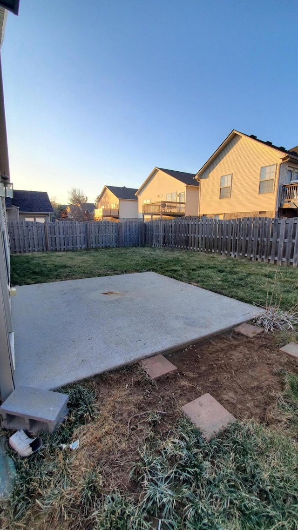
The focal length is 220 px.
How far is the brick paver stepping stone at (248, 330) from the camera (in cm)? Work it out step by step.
Edges: (234, 329), (263, 330)
Real size ≈ 36.0 cm
Apparent size = √((263 − 234)² + (330 − 329)²) = 29 px
Distance from the camera = focal length × real size ÷ apparent size = 220 × 36.0 ÷ 29 = 273.1 cm
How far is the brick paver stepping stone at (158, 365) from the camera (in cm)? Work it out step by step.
Edges: (139, 363), (177, 369)
Real size ≈ 34.1 cm
Apparent size = √((177 − 139)² + (369 − 363)²) = 38 px
Distance from the camera = focal length × real size ÷ apparent size = 220 × 34.1 ÷ 38 = 197.4 cm
